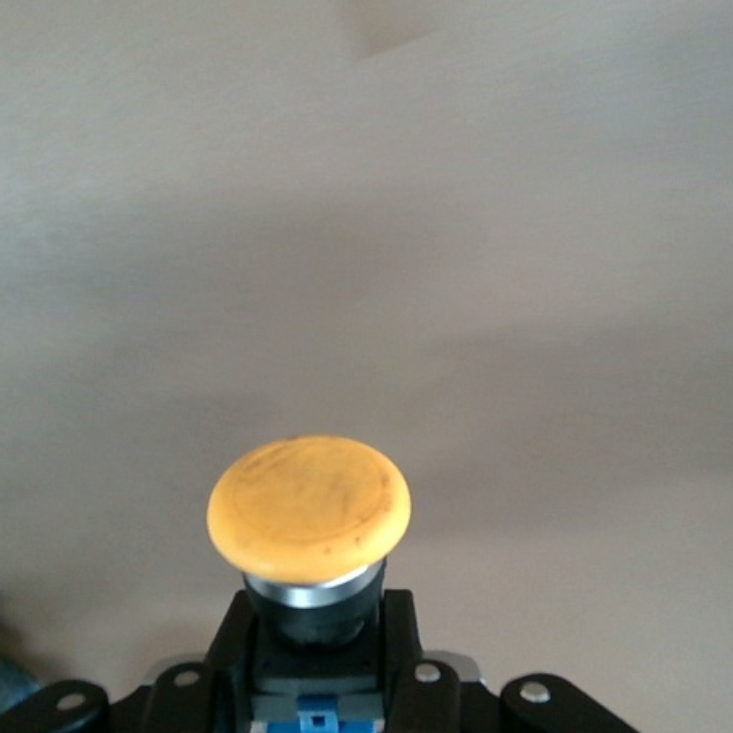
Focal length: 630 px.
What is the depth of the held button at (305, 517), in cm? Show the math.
Real size ~ 3.9 cm
Opposite edges: (265, 620), (338, 437)
Size in the image = sqrt((338 - 265)**2 + (620 - 437)**2) = 197 px
Distance from the camera = focal length * real size / size in the image = 630 * 3.9 / 197 = 12.5 cm
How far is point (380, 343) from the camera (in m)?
0.204
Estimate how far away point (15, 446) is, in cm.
22.5
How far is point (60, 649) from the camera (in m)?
0.262
